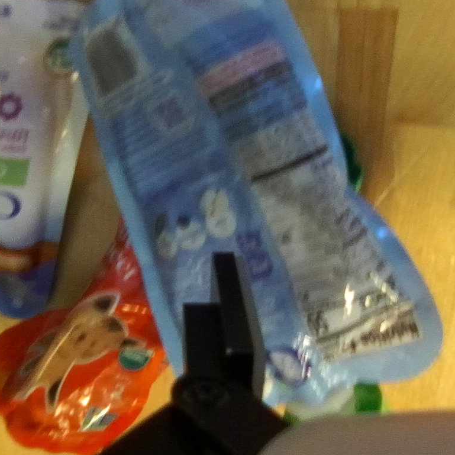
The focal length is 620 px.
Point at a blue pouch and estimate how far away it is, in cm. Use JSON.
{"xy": [209, 108], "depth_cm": 16.3}
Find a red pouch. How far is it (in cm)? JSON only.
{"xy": [79, 357], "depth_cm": 20.3}
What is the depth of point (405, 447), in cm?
7.6
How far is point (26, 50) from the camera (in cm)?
18.5
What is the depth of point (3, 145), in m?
0.20
